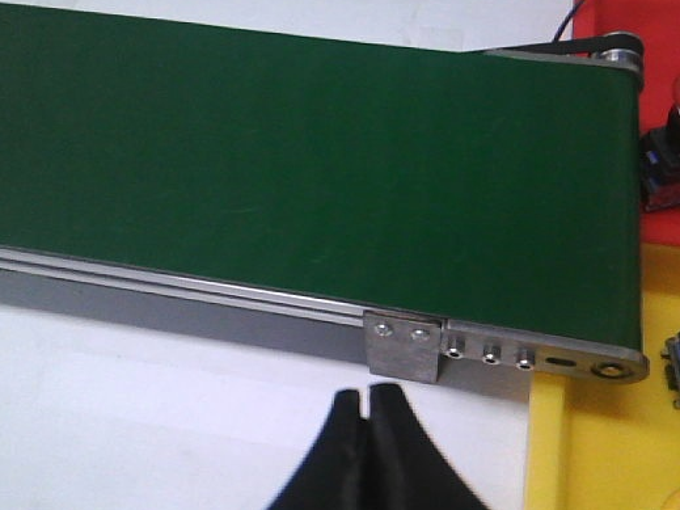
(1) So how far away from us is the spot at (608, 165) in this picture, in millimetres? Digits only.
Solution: 292
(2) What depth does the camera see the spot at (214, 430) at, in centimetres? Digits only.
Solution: 31.5
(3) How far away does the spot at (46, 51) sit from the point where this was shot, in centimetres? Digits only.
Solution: 35.4
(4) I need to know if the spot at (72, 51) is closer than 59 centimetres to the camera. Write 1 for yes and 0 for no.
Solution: 1
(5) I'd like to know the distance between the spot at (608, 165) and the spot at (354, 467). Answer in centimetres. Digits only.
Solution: 24.9
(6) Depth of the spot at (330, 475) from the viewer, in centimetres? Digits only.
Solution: 8.3
